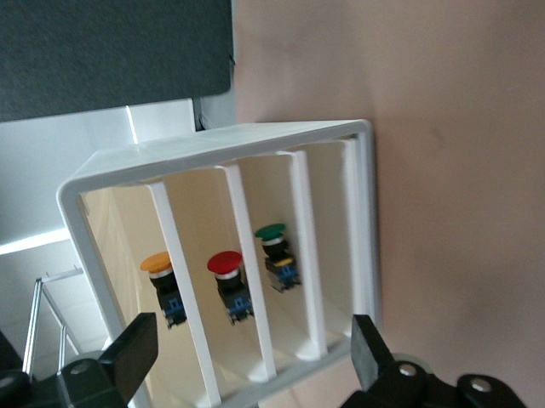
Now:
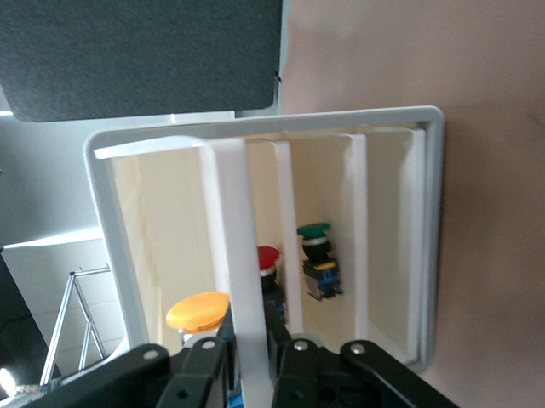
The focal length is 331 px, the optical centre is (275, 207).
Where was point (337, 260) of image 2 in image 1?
[294, 256]
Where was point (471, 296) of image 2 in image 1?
[404, 276]
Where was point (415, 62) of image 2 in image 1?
[346, 77]
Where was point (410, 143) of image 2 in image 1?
[345, 152]
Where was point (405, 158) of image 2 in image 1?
[343, 164]
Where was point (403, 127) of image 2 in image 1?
[338, 139]
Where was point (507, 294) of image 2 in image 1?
[428, 273]
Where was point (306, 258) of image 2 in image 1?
[266, 256]
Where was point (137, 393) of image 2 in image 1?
on the gripper
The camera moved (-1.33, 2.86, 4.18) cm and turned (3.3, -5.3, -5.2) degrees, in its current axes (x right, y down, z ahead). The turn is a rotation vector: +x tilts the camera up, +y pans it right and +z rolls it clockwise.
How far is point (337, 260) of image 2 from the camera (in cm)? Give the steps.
Same point in image 1: (294, 256)
Lens distortion: small
Without the rotation = (294, 256) rotated by (-3.3, 5.3, 5.2) degrees = (320, 279)
Shift in y = 279 − 260 = 19 px
Pixels from centre = 279 − 207 = 72 px
Depth = (focal length × move down − pixels from centre × move ahead) / shift = (331 × 2.86 − 72 × 4.18) / 19 = (946.66 − 300.96) / 19 = 645.7 / 19 = 34.0 cm
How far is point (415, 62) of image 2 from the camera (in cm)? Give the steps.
Same point in image 1: (346, 77)
Lens distortion: small
Without the rotation = (346, 77) rotated by (-3.3, 5.3, 5.2) degrees = (388, 104)
Shift in y = 104 − 62 = 42 px
Pixels from centre = 104 − 207 = -103 px
Depth = (focal length × move down − pixels from centre × move ahead) / shift = (331 × 2.86 − (-103) × 4.18) / 42 = (946.66 − (-430.54)) / 42 = 1377.2 / 42 = 32.8 cm
